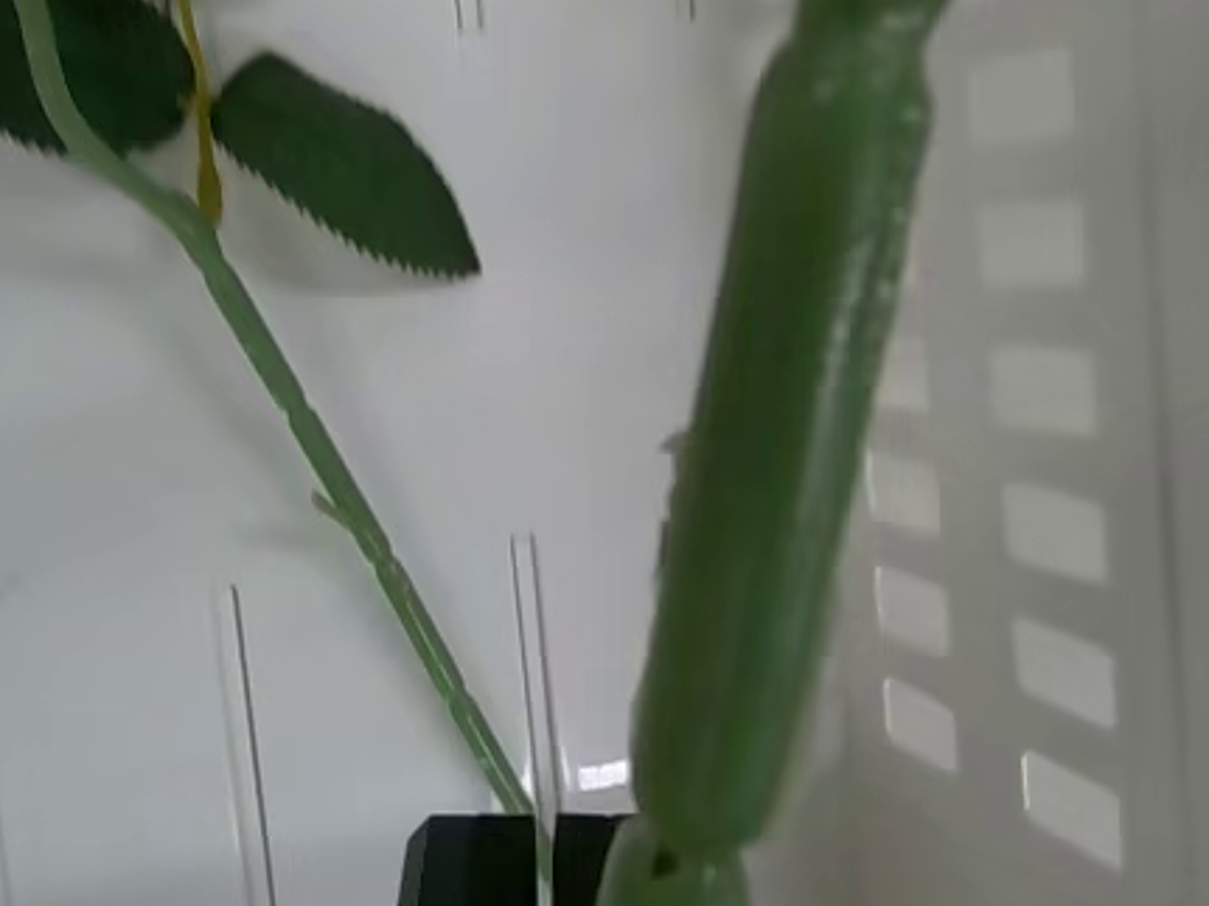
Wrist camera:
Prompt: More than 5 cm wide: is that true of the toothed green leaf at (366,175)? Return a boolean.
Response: false

